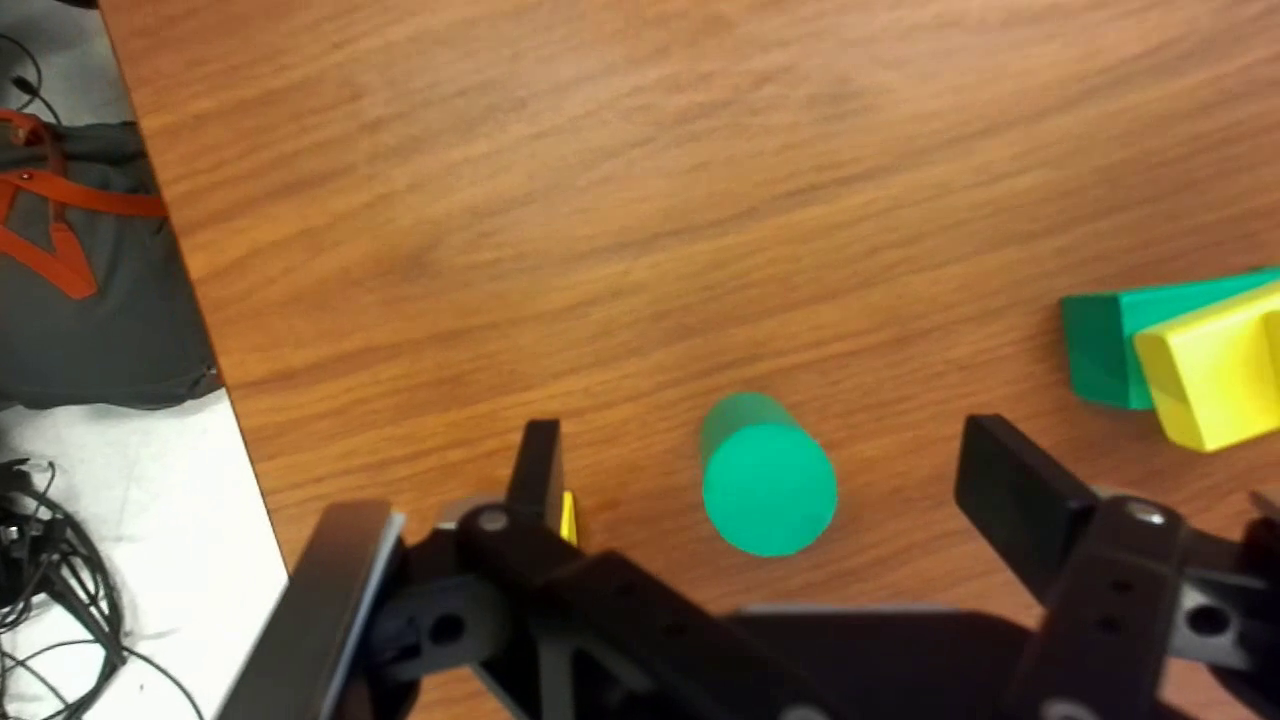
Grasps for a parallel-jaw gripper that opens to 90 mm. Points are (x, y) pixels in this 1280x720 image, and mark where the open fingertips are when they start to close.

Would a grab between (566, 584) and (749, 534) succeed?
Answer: No

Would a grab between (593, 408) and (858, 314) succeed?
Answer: No

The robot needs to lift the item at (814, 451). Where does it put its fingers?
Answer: [[665, 482], [857, 432]]

